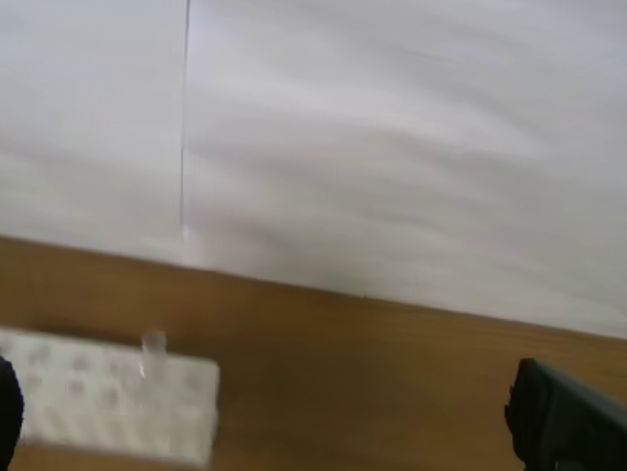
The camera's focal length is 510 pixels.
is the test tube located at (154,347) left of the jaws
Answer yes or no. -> yes
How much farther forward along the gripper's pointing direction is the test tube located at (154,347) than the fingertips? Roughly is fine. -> 23 centimeters
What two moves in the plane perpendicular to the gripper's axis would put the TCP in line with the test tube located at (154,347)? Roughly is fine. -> 9 centimeters to the left, 19 centimeters down
